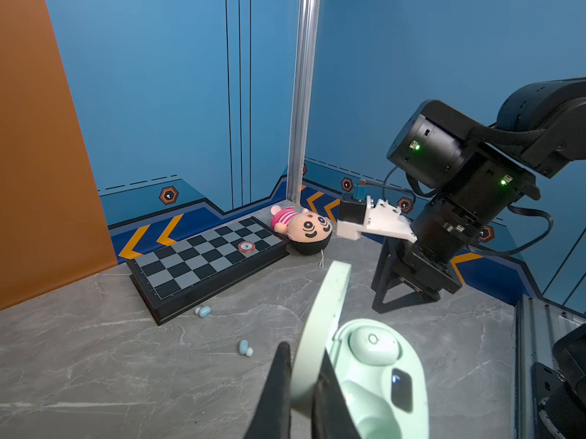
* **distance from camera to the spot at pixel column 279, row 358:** 8.0 cm.
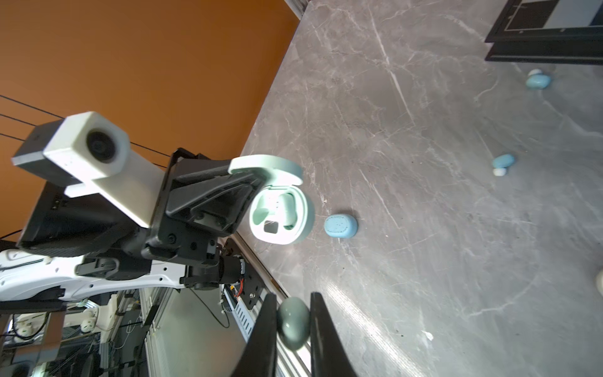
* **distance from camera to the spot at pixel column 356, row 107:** 45.3 cm.
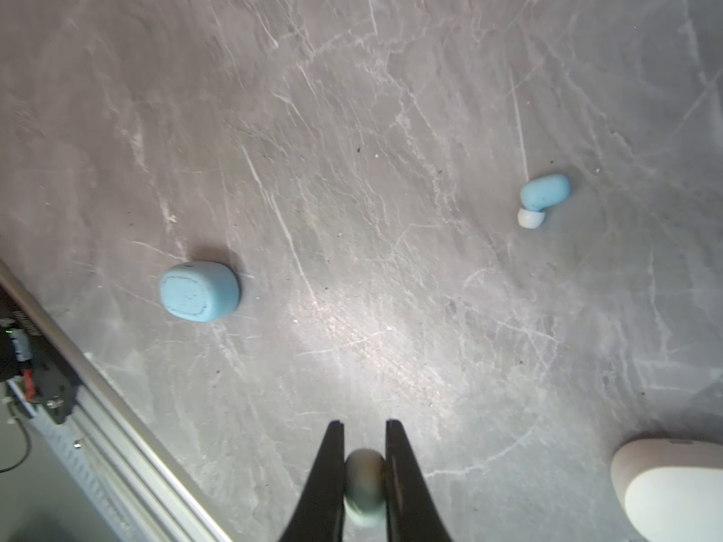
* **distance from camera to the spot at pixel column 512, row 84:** 15.4 cm.
